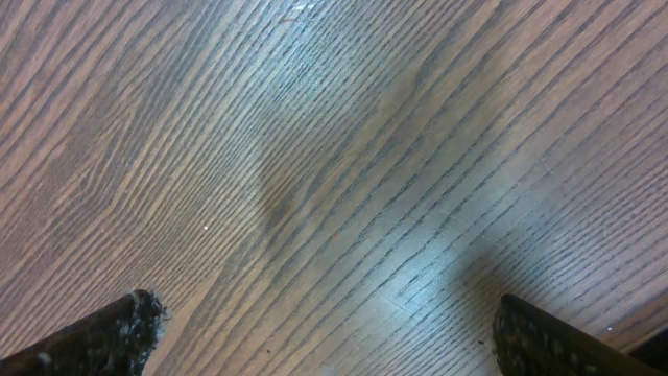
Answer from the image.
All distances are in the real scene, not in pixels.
Distance (the spot at pixel (378, 285), the spot at pixel (552, 71)) - 0.142 meters.
the spot at pixel (552, 71) z distance from camera - 0.160 meters.
the spot at pixel (378, 285) depth estimate - 0.197 meters.
distance the spot at pixel (89, 145) to the spot at pixel (141, 74) - 0.052 meters.
the spot at pixel (606, 161) to the spot at pixel (288, 190) straight line - 0.164 meters.
the spot at pixel (141, 74) depth estimate - 0.173 meters.
sensor-to-spot at pixel (89, 145) distance - 0.185 meters.
the spot at pixel (606, 161) camera distance - 0.169 meters.
